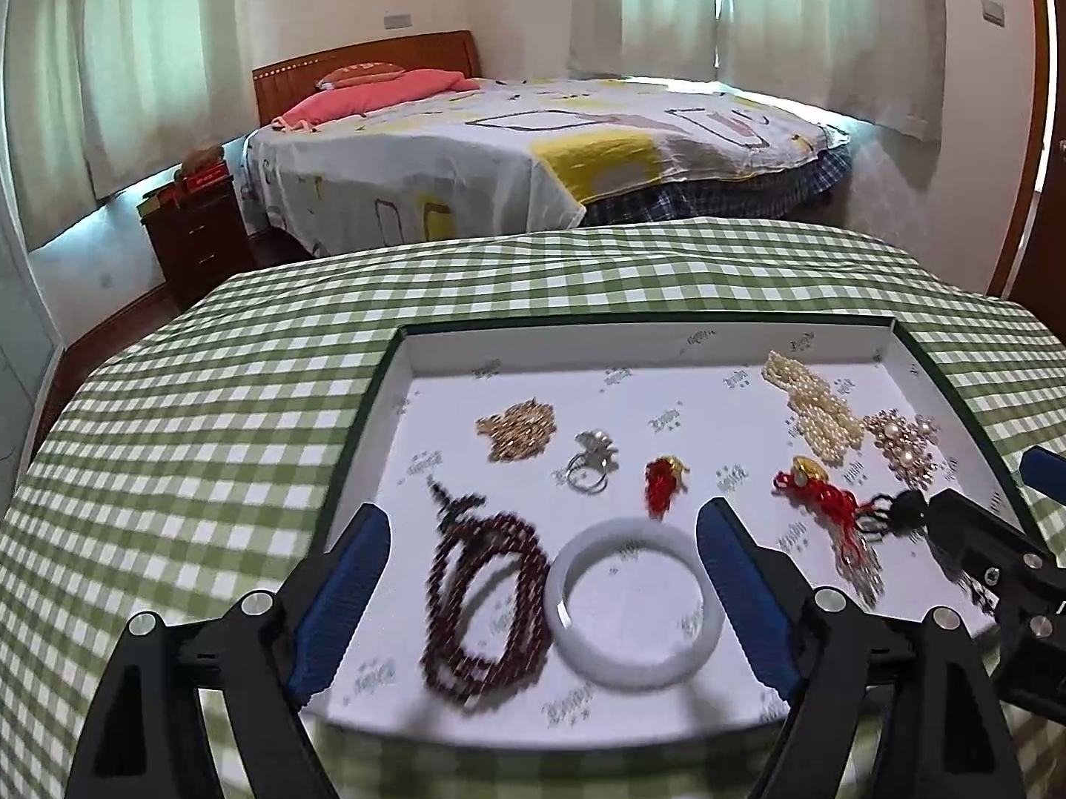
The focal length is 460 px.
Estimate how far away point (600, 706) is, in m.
0.129
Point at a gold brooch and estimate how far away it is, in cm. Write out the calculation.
Pixel: (520, 433)
Edge pixels: (493, 443), (553, 419)
Size in the image = √((553 - 493)² + (443 - 419)²) = 65 px
Real size ≈ 3.3 cm
Depth = focal length × real size / size in the image = 460 × 3.3 / 65 = 23.4 cm
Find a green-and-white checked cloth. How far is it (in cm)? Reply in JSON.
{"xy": [173, 494], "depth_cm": 20.4}
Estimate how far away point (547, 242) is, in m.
0.442
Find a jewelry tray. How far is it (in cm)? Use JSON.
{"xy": [680, 386], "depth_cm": 25.2}
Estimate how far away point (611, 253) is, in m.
0.422
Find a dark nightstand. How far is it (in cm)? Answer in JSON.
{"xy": [198, 233], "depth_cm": 144.8}
